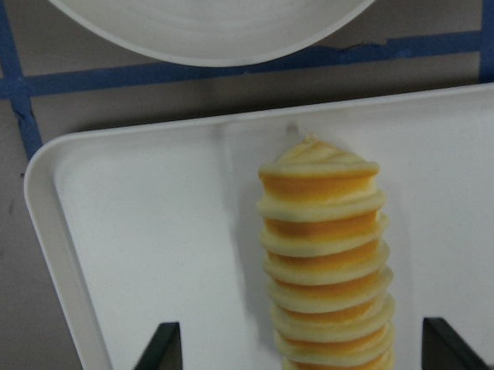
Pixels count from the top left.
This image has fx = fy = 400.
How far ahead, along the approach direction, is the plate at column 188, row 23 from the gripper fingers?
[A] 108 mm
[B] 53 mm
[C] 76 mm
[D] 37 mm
D
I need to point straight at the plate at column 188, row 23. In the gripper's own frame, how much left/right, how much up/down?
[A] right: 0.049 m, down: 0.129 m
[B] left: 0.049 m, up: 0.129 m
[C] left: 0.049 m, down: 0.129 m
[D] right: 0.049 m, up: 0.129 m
B
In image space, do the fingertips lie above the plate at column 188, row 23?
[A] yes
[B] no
B
